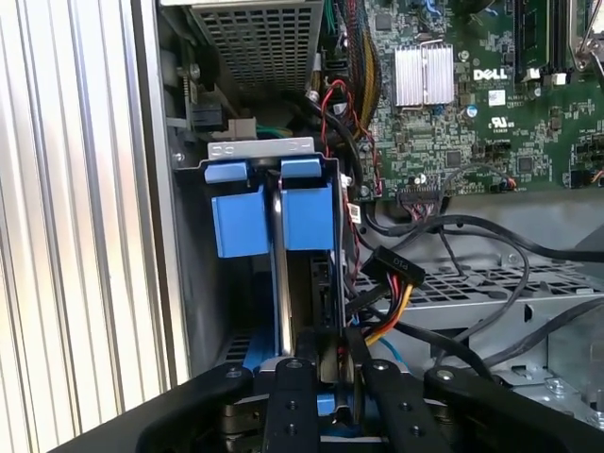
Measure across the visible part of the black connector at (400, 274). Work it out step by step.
Physical size ~ 2.3 cm
Endpoints: (369, 258), (419, 285)
Size in the image = sqrt((419 - 369)**2 + (285 - 258)**2) = 57 px
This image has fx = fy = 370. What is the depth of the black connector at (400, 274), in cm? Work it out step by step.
Depth = focal length * physical size / size in the image = 370 * 2.3 / 57 = 14.9 cm
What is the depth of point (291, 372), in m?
0.108
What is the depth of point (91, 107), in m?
0.300
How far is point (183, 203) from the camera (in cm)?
15.7
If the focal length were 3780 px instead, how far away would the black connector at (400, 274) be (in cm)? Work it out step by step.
Depth = focal length * physical size / size in the image = 3780 * 2.3 / 57 = 152.5 cm
